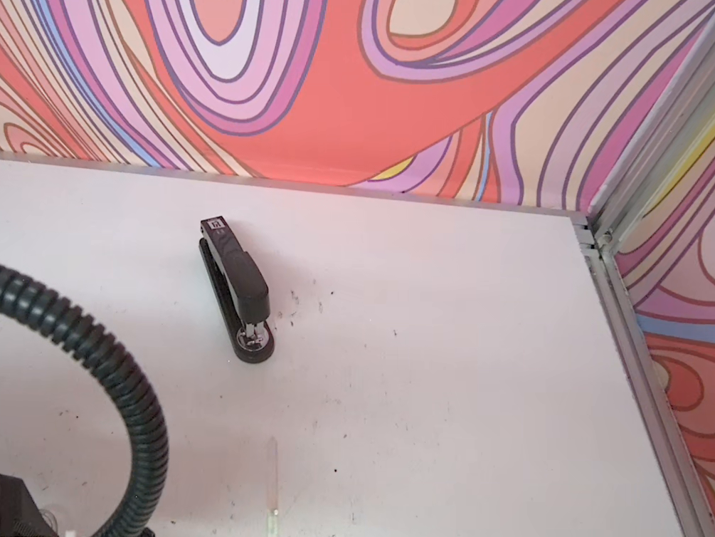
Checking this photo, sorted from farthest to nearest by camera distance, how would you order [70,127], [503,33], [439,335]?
[70,127] → [503,33] → [439,335]

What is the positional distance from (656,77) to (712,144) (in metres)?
0.079

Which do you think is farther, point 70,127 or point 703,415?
point 70,127

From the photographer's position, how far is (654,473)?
16.27 inches

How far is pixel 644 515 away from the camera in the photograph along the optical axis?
0.389 metres

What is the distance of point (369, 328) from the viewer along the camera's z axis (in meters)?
0.461

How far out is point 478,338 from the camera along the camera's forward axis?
0.474 m

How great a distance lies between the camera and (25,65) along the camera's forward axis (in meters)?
0.511

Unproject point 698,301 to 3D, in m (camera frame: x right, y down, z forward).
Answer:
(0.306, 0.033, 0.508)

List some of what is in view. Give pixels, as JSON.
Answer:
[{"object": "key", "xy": [272, 483]}]

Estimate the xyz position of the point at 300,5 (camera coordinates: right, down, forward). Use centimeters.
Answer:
(-6.1, -23.8, 48.9)

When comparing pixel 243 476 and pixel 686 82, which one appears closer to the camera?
pixel 243 476

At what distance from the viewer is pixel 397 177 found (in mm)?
617

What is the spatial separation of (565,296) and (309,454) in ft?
1.008

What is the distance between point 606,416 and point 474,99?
319 millimetres

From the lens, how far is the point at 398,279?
509 millimetres

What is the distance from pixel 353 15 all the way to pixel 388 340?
0.298m

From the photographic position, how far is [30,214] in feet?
1.602
